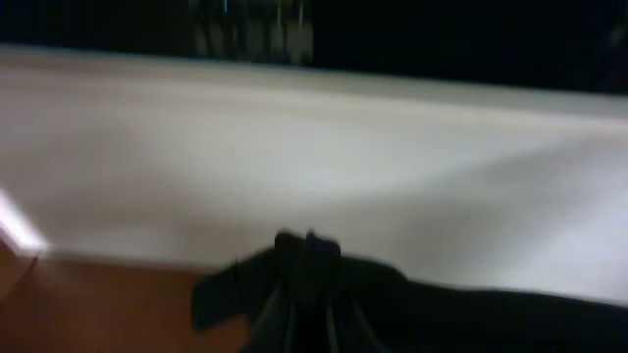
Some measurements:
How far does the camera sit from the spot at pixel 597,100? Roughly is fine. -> 380 mm.
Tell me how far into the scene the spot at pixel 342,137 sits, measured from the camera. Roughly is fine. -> 393 mm.
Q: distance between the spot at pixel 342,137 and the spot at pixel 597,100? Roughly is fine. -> 309 mm.
